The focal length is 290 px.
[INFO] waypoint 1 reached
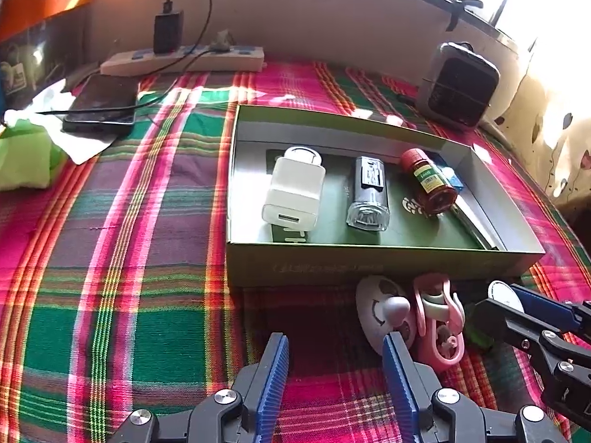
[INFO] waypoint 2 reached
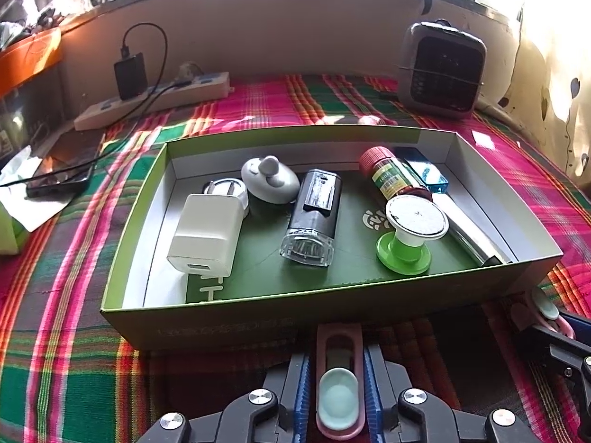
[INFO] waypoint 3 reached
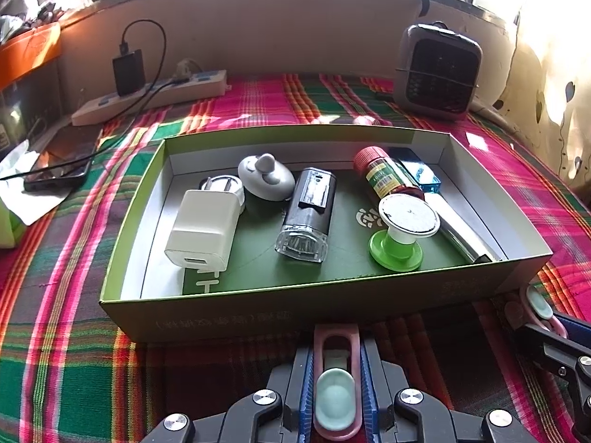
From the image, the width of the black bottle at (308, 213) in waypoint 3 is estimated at 2.3 centimetres.
